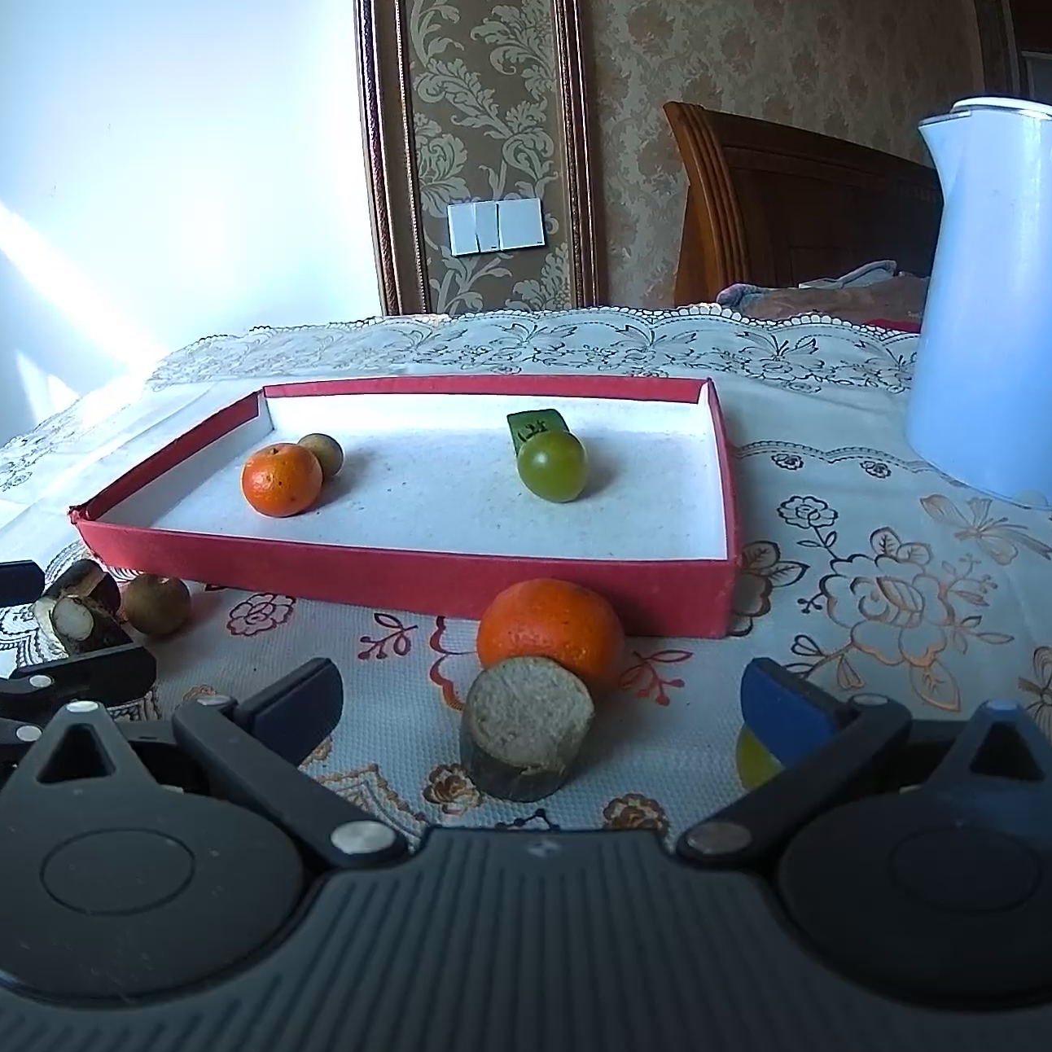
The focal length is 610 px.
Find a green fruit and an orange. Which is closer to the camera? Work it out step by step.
Green fruit: pixel (552, 465), depth: about 27.3 cm
Orange: pixel (552, 632), depth: about 16.5 cm
Depths: 16.5 < 27.3
Answer: orange
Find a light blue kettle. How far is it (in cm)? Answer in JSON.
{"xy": [1041, 302], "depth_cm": 22.5}
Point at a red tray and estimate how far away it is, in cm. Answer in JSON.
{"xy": [397, 571], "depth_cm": 21.1}
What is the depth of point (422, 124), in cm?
80.4
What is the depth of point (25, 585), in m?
0.18
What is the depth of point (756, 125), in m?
1.10
